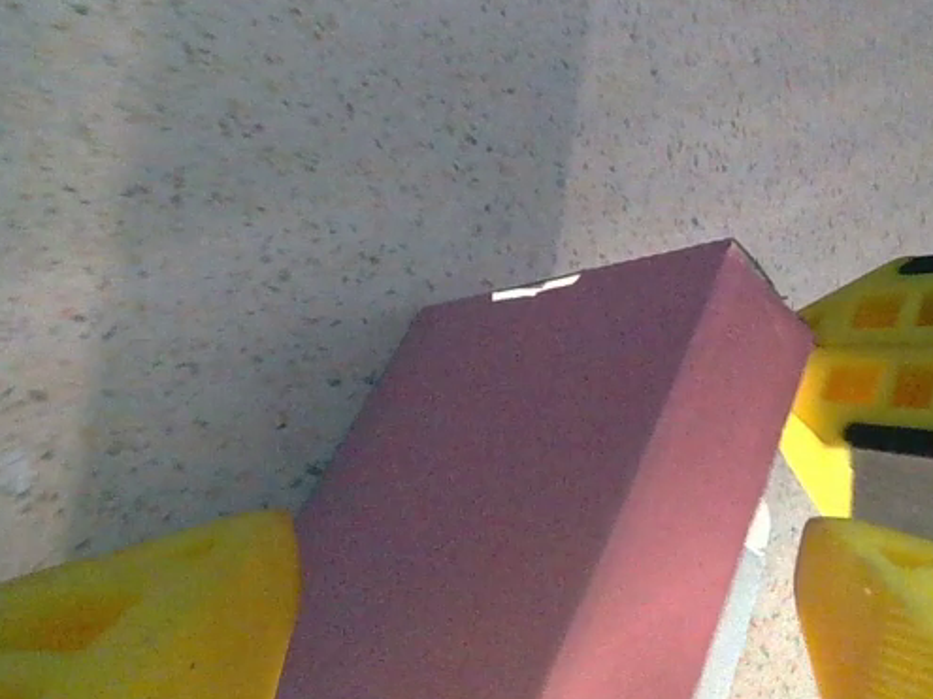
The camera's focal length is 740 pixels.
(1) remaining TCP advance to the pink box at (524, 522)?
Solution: 2.8 centimetres
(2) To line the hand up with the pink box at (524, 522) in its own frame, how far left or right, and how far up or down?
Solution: left: 0.4 centimetres, down: 2.2 centimetres
